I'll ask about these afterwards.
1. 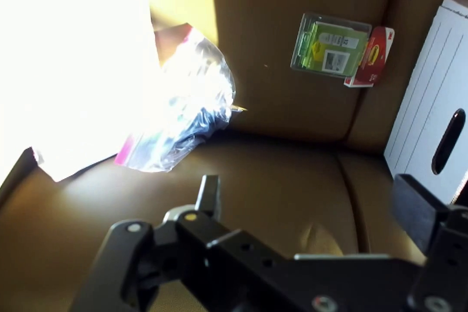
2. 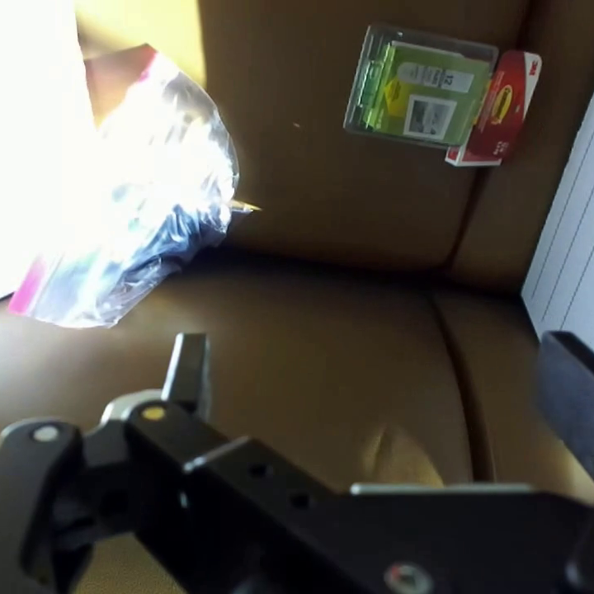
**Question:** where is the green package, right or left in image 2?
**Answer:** right

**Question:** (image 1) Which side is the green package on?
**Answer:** right

